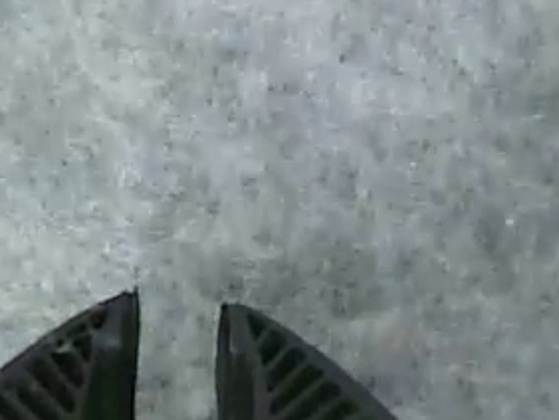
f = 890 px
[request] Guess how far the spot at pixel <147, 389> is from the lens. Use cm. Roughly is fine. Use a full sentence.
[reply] The depth of the spot at pixel <147, 389> is 14cm.
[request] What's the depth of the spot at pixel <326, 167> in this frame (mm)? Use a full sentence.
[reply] The depth of the spot at pixel <326, 167> is 143mm.
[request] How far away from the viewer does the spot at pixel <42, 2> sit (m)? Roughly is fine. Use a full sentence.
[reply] The distance from the camera to the spot at pixel <42, 2> is 0.14m.
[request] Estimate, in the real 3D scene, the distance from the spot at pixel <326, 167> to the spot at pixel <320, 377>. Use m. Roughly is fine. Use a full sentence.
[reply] The straight-line distance between the spot at pixel <326, 167> and the spot at pixel <320, 377> is 0.04m.
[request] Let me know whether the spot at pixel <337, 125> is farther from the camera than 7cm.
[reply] Yes.
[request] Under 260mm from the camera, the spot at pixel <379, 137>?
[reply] Yes.
